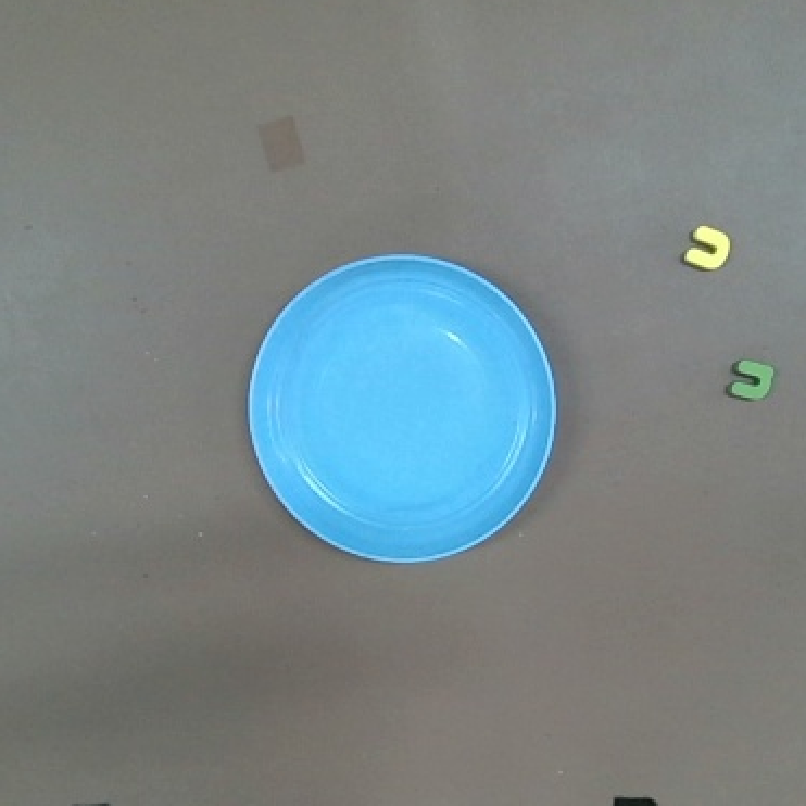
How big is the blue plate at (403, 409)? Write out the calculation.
Physical size ≈ 19.8 cm
Edges: (248, 408), (555, 408)
Size in the image = 555 − 248 = 307 px
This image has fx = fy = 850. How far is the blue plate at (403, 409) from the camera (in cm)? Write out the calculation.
Distance = focal length × physical size / size in the image = 850 × 19.8 / 307 = 54.8 cm
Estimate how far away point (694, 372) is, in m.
0.554
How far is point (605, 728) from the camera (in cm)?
60.7
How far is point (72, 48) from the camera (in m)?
0.527
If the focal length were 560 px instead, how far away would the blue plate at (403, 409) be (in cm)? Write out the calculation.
Distance = focal length × physical size / size in the image = 560 × 19.8 / 307 = 36.1 cm
